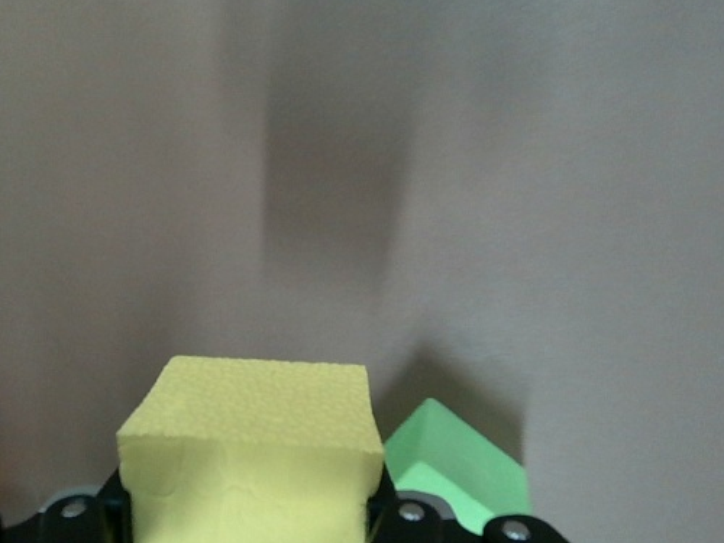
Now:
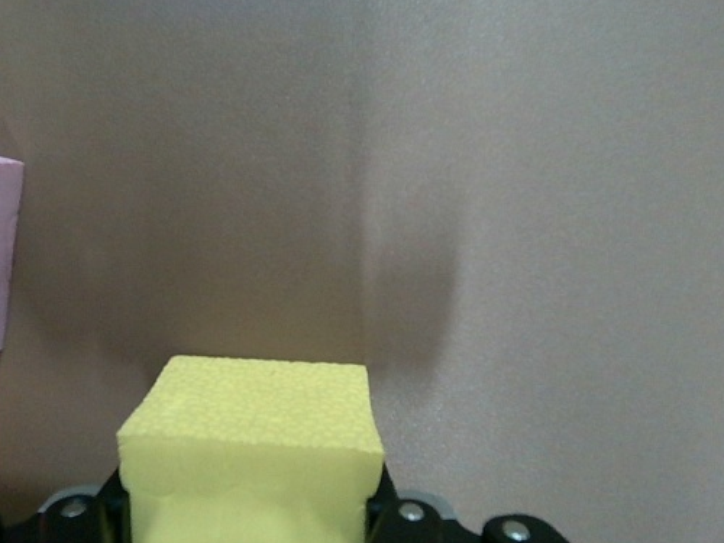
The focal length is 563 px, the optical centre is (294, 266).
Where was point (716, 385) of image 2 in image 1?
hidden
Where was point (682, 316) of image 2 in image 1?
hidden
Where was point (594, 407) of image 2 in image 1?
hidden
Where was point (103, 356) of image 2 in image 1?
[25, 462]
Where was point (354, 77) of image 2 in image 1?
[119, 366]
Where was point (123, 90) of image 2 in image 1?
[26, 353]
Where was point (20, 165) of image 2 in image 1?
out of view
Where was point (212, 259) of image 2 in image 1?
[66, 430]
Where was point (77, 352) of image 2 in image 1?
[14, 457]
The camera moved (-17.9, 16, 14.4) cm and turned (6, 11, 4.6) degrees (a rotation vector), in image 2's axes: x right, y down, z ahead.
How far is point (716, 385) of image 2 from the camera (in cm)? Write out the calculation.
Match in image 1: hidden, so can't triangulate
Depth ≈ 16.8 cm
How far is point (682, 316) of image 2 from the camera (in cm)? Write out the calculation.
Match in image 1: hidden, so can't triangulate
Depth ≈ 16.5 cm
